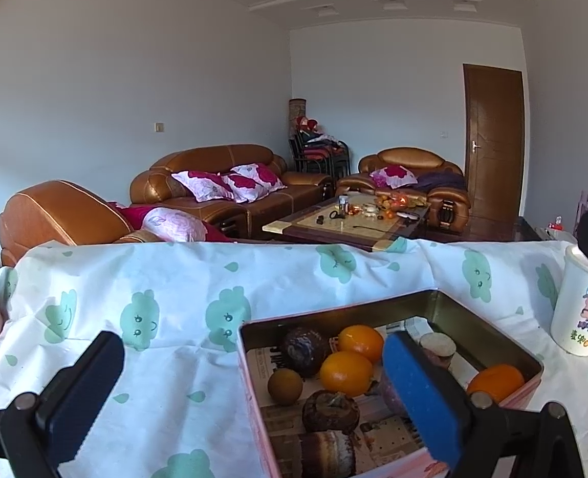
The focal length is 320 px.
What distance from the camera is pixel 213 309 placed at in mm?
287

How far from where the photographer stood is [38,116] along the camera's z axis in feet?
5.109

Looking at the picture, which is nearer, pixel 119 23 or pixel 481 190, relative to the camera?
pixel 119 23

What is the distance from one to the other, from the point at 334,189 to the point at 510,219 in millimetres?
2600

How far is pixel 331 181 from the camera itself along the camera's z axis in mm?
3792

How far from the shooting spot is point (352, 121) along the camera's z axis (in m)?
4.252

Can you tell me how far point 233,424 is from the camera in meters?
0.186

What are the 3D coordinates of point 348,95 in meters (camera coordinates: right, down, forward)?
(0.841, -2.059, 4.172)

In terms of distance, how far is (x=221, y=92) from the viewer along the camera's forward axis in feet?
10.596

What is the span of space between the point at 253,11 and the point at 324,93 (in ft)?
5.287

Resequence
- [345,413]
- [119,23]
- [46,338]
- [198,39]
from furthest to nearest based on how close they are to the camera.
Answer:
[198,39]
[119,23]
[46,338]
[345,413]

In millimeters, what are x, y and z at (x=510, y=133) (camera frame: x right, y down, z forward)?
(3007, -1419, 3348)

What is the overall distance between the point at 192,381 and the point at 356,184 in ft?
11.445

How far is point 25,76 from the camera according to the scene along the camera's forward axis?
4.492ft

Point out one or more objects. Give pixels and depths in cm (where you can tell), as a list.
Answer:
- tin [490, 320]
- table [159, 284]: 30.2 cm

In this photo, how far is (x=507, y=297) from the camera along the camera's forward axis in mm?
308

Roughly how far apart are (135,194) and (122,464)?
258.9 centimetres

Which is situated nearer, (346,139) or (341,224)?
(341,224)
